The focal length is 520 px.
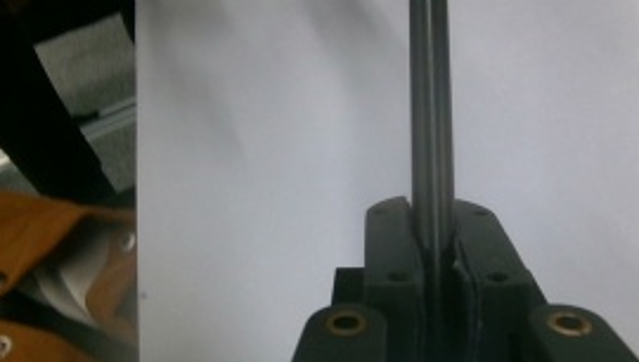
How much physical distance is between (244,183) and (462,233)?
0.141 metres

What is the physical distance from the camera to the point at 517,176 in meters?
0.181

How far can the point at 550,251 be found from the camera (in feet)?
0.527

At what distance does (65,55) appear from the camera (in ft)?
5.710

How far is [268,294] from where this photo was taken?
7.25 inches

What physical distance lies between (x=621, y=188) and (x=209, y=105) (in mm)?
185

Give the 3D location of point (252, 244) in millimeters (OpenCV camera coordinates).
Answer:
(-25, 25, 200)

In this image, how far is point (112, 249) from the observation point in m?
0.307

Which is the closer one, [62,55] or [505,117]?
[505,117]

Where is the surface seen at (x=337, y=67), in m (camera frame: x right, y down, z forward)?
(0.009, -0.053, 0.247)

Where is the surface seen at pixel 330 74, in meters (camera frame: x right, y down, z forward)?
(0.006, -0.050, 0.245)

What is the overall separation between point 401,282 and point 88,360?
0.216 metres

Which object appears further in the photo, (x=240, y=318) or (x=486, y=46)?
(x=486, y=46)

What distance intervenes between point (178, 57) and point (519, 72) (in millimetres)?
177

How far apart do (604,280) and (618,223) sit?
2.2cm

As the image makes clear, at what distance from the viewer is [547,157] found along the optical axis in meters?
0.182

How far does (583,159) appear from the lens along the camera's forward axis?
17.6 centimetres

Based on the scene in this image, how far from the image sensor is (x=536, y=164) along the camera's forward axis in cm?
18.2

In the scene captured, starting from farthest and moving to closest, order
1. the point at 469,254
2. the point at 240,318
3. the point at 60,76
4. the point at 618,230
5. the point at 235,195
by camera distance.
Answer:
1. the point at 60,76
2. the point at 235,195
3. the point at 240,318
4. the point at 618,230
5. the point at 469,254

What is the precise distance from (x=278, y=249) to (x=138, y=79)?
0.475 feet

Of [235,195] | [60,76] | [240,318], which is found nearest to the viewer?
[240,318]

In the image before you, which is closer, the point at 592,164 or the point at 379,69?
the point at 592,164

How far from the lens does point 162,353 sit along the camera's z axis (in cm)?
18.3
